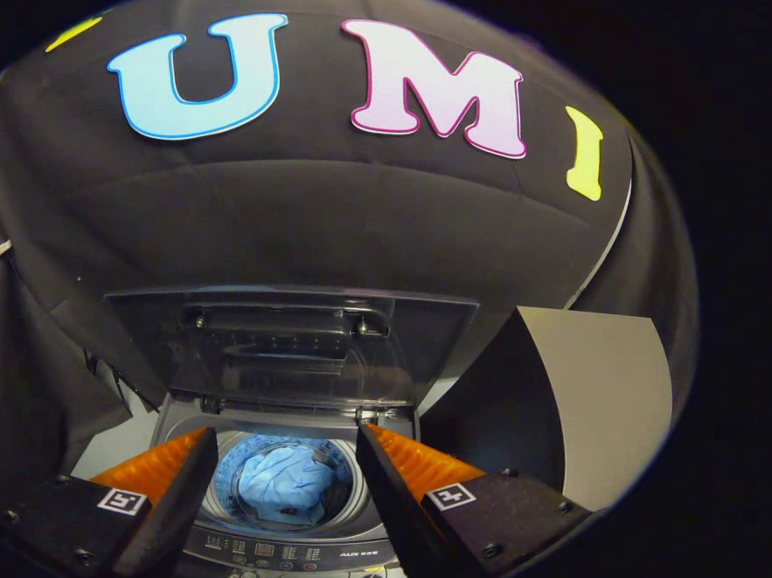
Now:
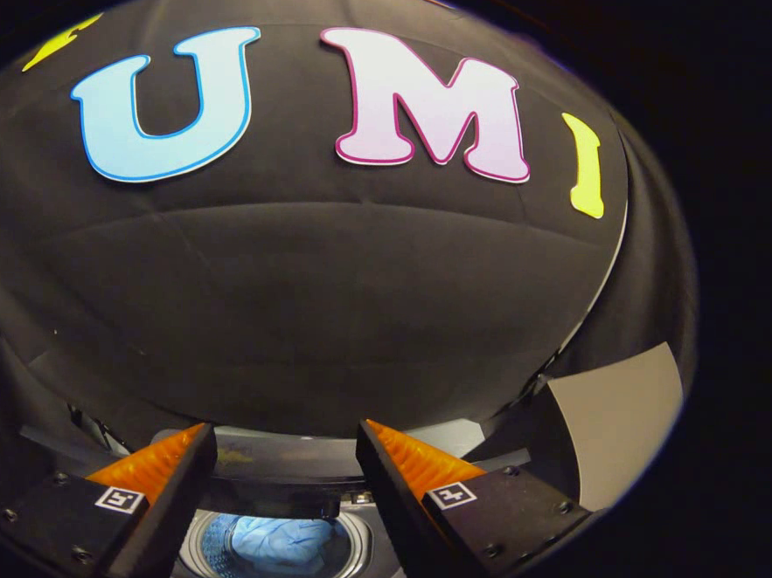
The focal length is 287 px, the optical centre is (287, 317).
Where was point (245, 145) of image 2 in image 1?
[272, 112]
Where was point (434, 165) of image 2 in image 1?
[436, 137]
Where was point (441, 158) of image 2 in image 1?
[444, 132]
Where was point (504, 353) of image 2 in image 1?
[498, 311]
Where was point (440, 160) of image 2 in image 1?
[442, 133]
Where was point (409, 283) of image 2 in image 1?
[411, 235]
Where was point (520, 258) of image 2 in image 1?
[514, 223]
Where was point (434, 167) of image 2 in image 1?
[436, 138]
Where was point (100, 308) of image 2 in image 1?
[130, 253]
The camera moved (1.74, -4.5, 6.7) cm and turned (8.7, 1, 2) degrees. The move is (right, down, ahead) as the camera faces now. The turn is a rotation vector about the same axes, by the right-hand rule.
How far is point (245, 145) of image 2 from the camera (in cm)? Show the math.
Match in image 1: (272, 112)
Lens distortion: too large to triangulate
Estimated depth ≈ 32.3 cm
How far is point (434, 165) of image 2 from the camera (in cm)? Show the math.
Match in image 1: (436, 137)
Lens distortion: too large to triangulate
Estimated depth ≈ 32.8 cm
